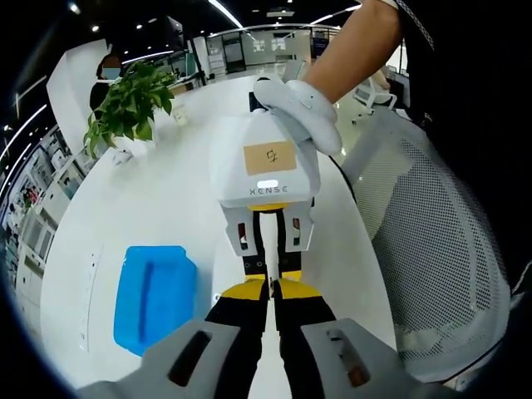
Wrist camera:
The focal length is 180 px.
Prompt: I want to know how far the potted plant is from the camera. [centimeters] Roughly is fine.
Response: 35 cm

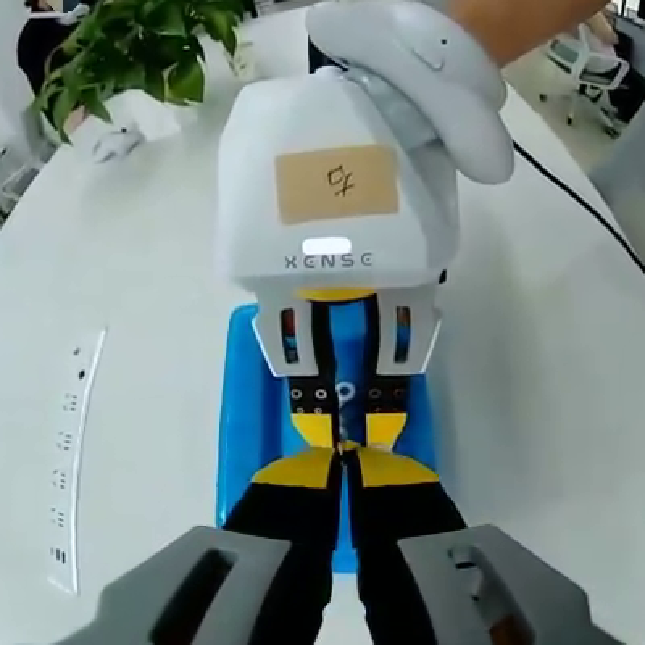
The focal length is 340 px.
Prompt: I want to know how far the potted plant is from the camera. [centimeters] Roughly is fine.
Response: 32 cm

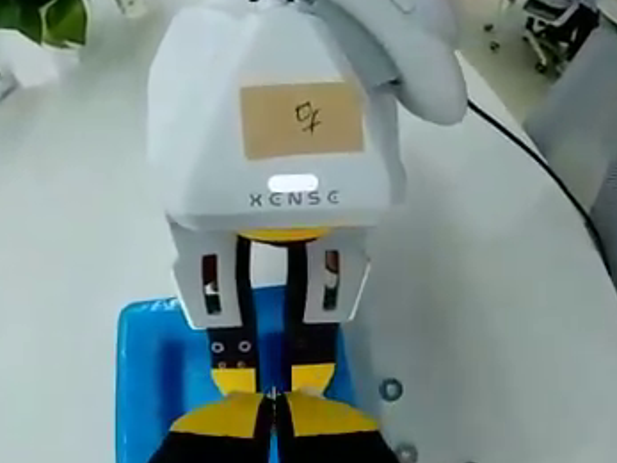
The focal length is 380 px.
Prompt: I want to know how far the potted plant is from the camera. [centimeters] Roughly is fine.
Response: 31 cm

